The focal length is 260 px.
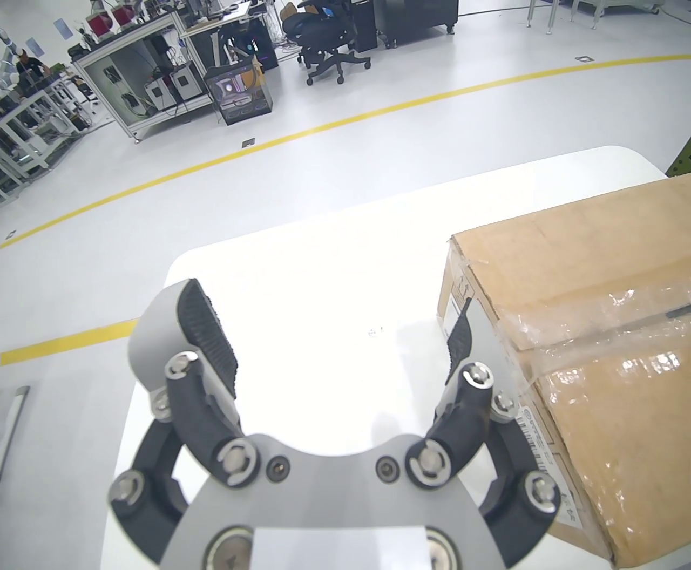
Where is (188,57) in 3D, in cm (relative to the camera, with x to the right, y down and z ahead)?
(-139.6, -217.8, 226.7)

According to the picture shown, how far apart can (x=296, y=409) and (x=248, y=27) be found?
3598 millimetres

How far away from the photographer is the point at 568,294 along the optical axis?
0.598 ft

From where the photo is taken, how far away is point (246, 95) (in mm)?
2208

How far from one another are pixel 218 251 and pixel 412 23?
11.007 ft

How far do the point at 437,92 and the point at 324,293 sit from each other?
2.225 m

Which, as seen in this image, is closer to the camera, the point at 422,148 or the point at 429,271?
the point at 429,271

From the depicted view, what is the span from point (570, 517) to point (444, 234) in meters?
0.385

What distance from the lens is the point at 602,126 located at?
4.455 feet

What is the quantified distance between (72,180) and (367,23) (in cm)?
352.5

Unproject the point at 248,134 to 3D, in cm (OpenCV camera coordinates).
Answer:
(-74.0, -130.7, 214.7)

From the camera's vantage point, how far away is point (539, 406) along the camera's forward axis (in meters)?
0.157

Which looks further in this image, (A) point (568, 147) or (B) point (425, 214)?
(A) point (568, 147)

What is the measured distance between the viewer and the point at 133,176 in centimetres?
220.0

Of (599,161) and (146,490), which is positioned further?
(599,161)

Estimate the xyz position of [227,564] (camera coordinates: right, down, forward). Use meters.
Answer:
(-0.021, 0.053, 0.045)

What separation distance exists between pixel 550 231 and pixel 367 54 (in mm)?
3436

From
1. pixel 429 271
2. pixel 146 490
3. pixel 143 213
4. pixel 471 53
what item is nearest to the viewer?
pixel 146 490

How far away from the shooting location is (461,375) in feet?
0.266

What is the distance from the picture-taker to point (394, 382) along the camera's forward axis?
0.335m

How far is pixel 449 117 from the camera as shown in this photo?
5.507 ft

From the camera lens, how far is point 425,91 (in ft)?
6.329

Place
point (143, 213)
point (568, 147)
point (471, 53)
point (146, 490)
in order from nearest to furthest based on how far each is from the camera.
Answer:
point (146, 490)
point (568, 147)
point (143, 213)
point (471, 53)
